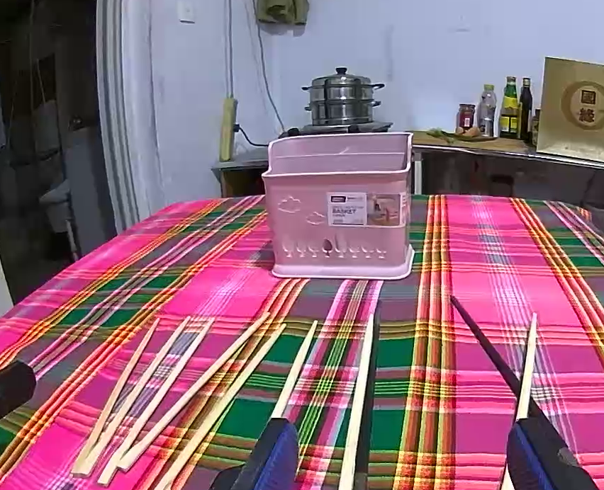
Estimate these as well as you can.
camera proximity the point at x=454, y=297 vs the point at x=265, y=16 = the point at x=454, y=297
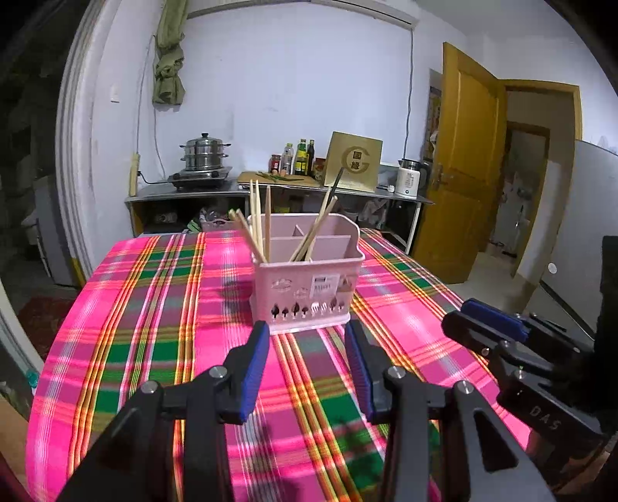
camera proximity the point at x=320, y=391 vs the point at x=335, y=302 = the point at x=320, y=391
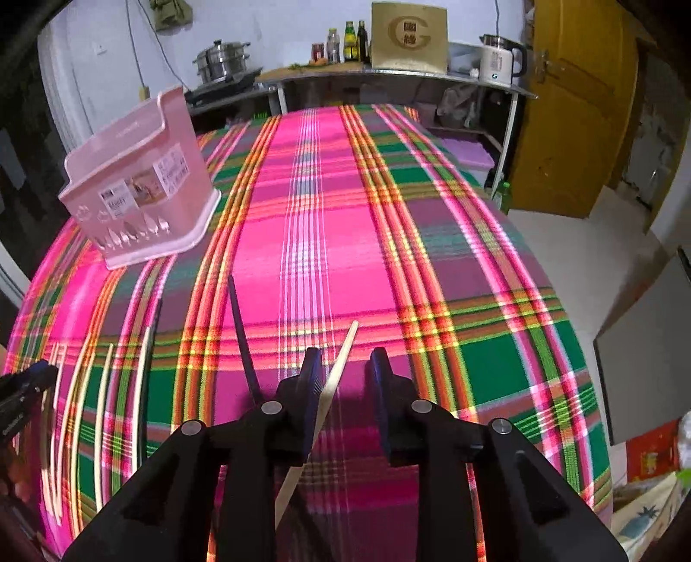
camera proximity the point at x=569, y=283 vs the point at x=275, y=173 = the point at x=275, y=173
